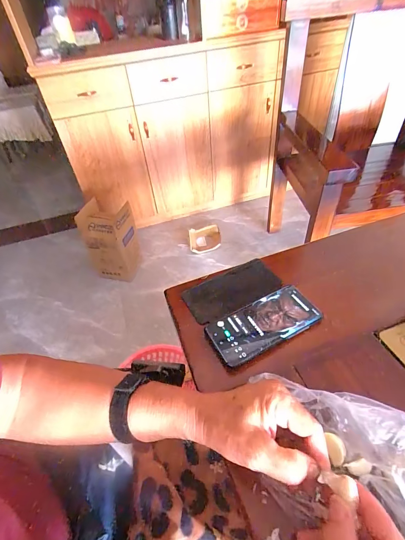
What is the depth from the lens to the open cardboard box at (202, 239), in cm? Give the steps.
Edge pixels: (189, 242), (220, 236)
Physical size across the view ≈ 18.5 cm
Size in the image = √((220 − 189)² + (242 − 236)²) = 32 px
Focal length ≈ 290 px
Distance = focal length × physical size ÷ size in the image = 290 × 18.5 ÷ 32 = 167.7 cm
